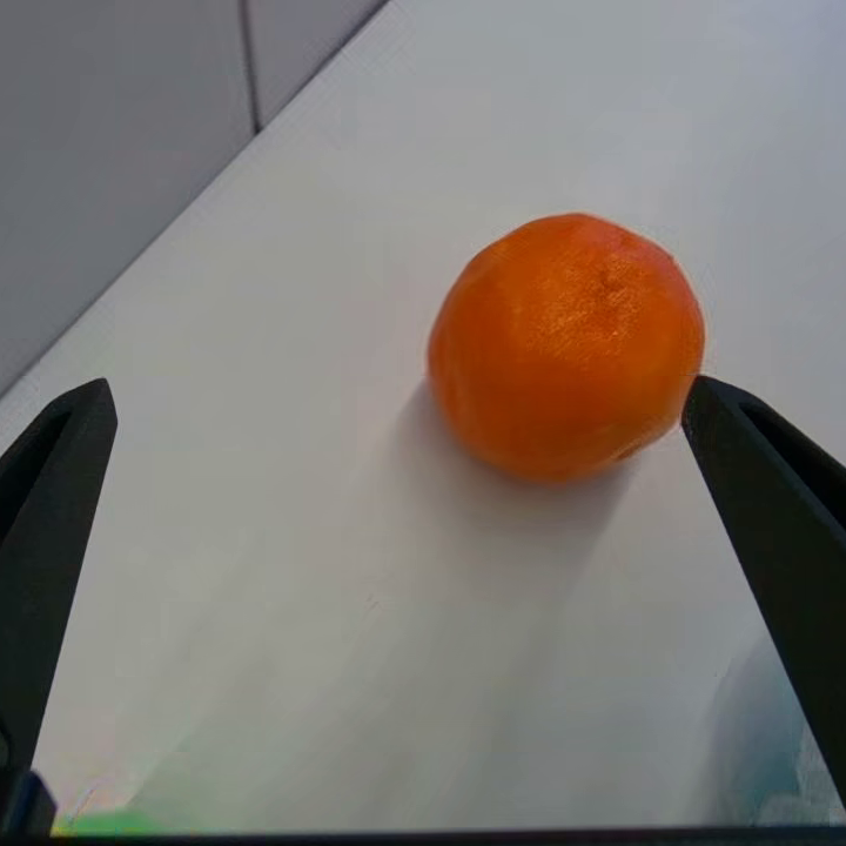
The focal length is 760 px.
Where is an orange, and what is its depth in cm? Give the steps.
Position in the image: (565, 344)
Opposite edges: (443, 420), (684, 276)
Span in the image = √((684 - 443)² + (420 - 276)²) = 281 px
Actual span ≈ 7.6 cm
Distance = focal length × actual span / span in the image = 760 × 7.6 / 281 = 20.6 cm
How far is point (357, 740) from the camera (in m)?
0.217
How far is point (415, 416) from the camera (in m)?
0.261
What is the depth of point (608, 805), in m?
0.210
